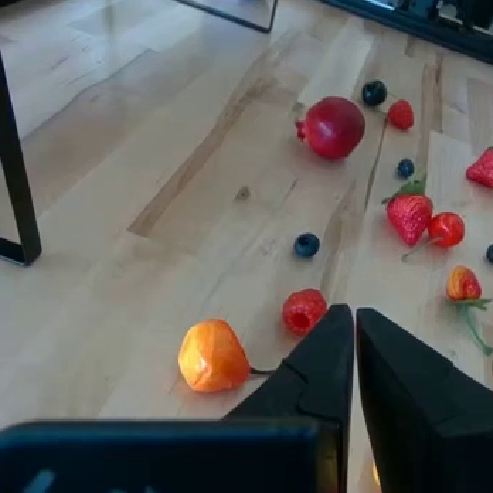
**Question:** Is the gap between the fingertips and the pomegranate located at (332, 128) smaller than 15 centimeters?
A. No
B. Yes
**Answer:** A. No

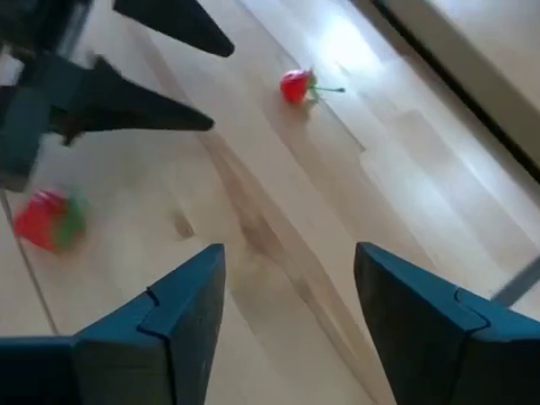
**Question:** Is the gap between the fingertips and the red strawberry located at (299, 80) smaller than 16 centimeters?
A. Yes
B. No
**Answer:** B. No

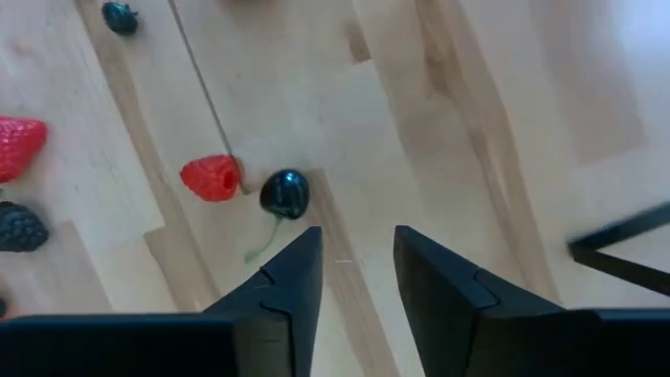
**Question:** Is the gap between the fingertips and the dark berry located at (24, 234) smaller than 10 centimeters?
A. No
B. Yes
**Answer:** A. No

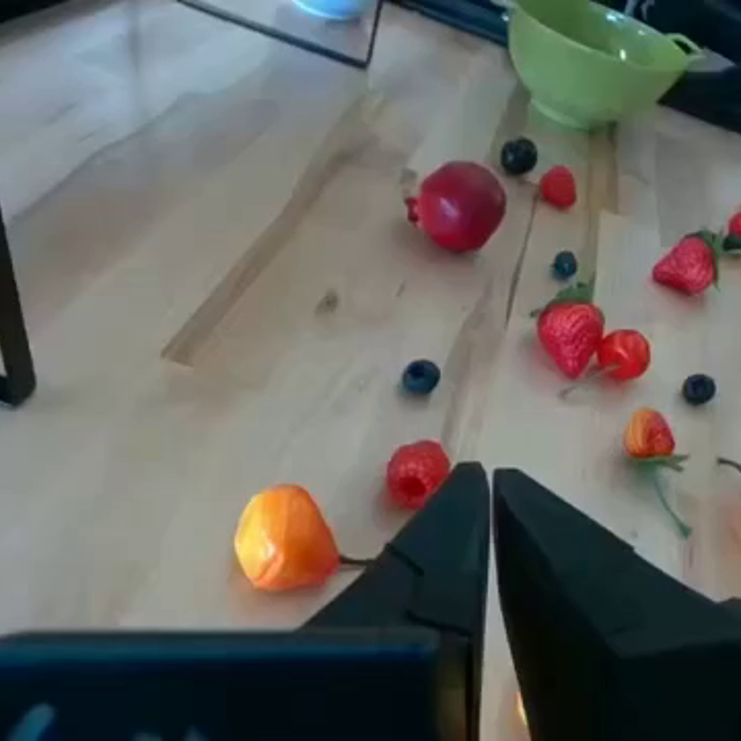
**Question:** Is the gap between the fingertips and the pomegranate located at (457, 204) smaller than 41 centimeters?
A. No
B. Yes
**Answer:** B. Yes

